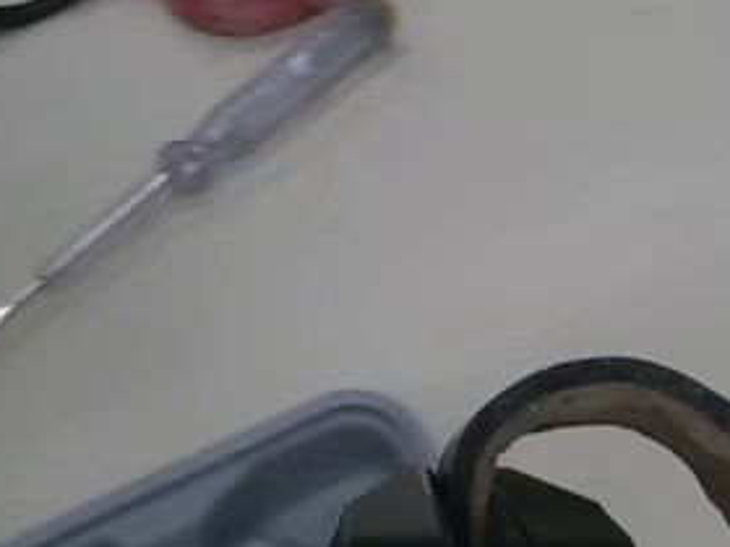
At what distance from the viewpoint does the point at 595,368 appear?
0.09 m

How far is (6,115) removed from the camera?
0.883 ft

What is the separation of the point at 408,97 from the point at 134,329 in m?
0.09

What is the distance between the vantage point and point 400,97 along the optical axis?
26.2cm

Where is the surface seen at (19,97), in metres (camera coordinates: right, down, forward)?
(-0.090, -0.045, 0.272)

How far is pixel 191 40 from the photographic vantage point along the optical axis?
281 mm

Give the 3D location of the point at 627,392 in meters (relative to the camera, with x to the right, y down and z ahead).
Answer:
(0.023, 0.011, 0.090)

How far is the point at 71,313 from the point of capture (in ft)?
0.76

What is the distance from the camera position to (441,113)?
0.847ft

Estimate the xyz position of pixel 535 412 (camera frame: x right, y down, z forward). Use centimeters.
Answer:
(1.5, 1.3, 9.0)

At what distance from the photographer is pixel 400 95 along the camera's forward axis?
263 mm

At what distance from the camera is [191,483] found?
0.18 meters

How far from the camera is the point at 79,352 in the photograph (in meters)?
0.22
